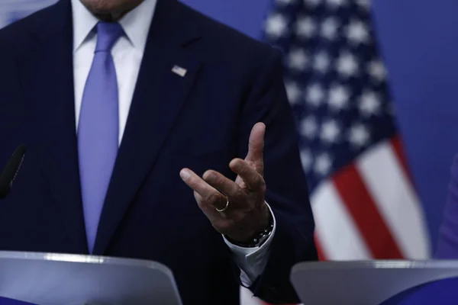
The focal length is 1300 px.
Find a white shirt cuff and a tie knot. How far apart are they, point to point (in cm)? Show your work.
White shirt cuff: at (252, 257), depth ≈ 221.4 cm
Tie knot: at (108, 35), depth ≈ 239.8 cm
Difference in the image plane ≈ 47.3 cm
Depth difference = 239.8 - 221.4 = 18.4 cm
Total distance = √(difference in the image plane² + depth difference²) = √(47.3² + 18.4²) = 50.8 cm
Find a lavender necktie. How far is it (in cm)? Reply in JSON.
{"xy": [98, 130], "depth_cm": 233.5}
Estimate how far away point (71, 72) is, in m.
2.387
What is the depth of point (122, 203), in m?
2.288
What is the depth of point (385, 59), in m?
3.411
